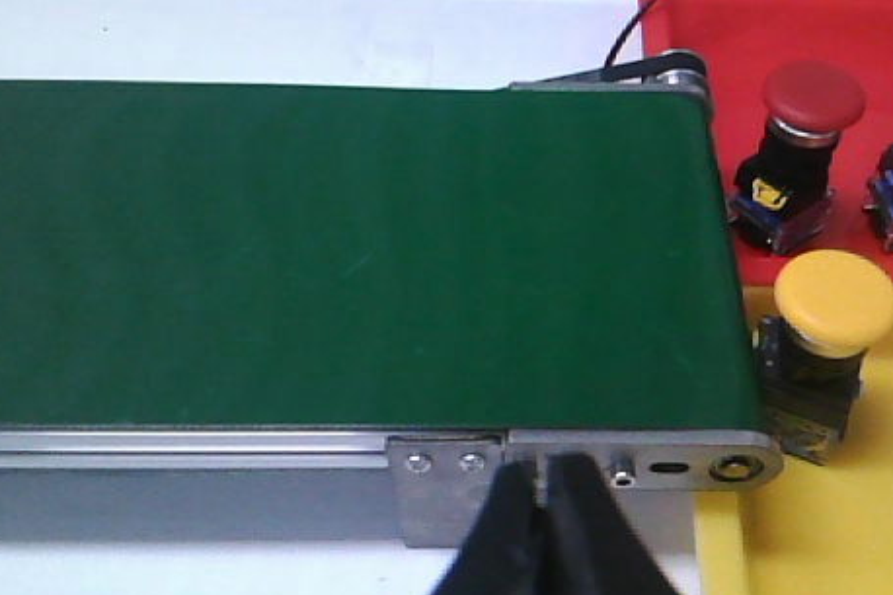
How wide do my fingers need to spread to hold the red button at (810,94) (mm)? 37 millimetres.
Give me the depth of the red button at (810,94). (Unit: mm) 360 millimetres.
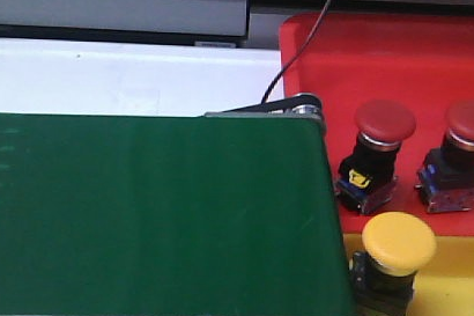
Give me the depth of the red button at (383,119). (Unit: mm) 356 millimetres.
